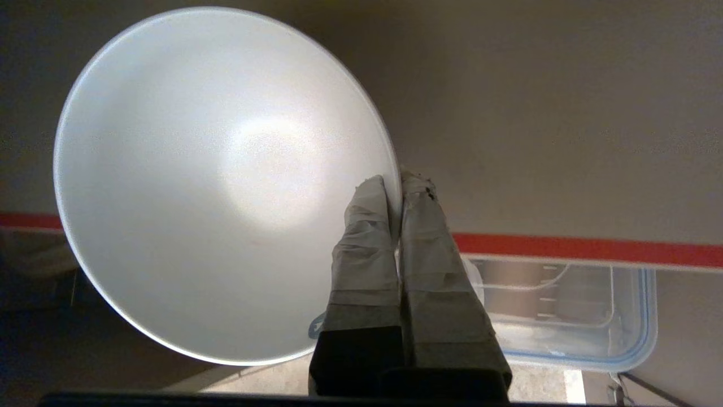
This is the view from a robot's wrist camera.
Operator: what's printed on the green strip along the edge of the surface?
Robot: that strip is actually red, and there's no printing to be seen on it.
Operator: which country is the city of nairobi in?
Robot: kenya
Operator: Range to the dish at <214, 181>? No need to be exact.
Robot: 16 centimeters.
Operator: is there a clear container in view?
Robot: yes, on the right side
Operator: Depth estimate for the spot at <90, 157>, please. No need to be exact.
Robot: 13 centimeters.
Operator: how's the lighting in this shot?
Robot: it's fairly dim and uneven, with the edges and corners falling into shadow.
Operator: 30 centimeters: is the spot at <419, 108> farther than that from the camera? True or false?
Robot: False.
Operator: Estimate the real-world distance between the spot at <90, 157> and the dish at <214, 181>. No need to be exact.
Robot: 5 centimeters.
